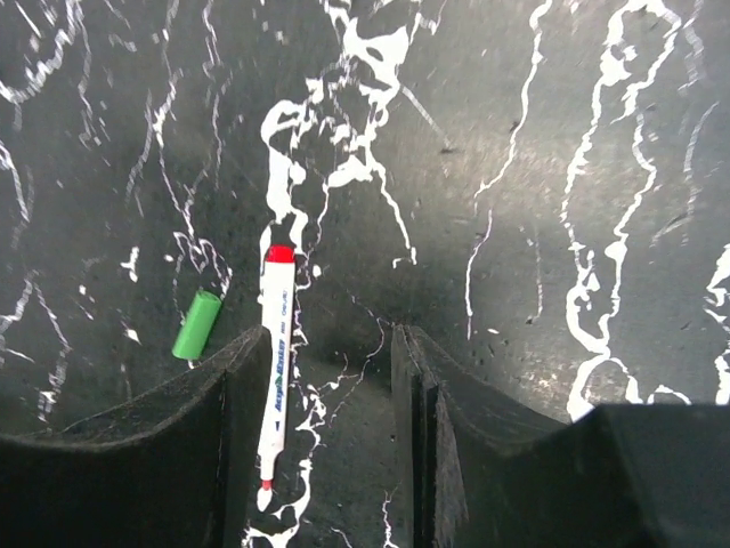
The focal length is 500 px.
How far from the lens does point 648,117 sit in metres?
0.19

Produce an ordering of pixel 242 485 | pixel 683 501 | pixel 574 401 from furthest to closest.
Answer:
pixel 574 401, pixel 242 485, pixel 683 501

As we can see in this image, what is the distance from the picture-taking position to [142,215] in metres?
0.23

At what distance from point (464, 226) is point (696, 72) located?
0.10m

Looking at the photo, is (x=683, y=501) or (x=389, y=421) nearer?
(x=683, y=501)

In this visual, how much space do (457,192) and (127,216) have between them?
153 mm

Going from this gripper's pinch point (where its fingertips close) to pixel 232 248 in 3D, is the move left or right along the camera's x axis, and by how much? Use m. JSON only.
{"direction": "left", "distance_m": 0.050}

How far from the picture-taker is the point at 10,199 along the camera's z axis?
24.3 cm

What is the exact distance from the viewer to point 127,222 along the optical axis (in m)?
0.23

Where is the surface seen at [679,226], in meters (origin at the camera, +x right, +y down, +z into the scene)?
(0.121, -0.018, 0.191)

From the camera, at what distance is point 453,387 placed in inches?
3.68

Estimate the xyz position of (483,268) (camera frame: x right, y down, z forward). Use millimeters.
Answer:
(49, -2, 205)

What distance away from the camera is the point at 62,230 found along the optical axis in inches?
9.40

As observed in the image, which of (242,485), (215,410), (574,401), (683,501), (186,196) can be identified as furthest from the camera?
(186,196)

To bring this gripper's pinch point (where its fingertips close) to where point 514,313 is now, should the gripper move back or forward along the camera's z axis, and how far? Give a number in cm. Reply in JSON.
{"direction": "forward", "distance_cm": 5.5}

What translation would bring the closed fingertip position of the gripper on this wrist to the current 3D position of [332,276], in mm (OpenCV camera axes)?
(-4, -17, 68)

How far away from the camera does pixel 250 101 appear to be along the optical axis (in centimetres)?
21.7

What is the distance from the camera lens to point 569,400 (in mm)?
203

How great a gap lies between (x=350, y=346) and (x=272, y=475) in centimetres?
7.0

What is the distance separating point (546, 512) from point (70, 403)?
0.26 metres

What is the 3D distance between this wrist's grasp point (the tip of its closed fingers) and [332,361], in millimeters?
74

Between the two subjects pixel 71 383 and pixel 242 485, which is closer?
pixel 242 485

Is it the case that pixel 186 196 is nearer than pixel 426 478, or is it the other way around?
pixel 426 478

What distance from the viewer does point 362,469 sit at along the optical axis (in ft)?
0.73

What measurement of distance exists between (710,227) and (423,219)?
0.357 ft

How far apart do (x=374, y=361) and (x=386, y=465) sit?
4.7 cm

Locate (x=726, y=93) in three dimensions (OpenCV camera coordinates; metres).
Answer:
(0.134, -0.067, 0.185)
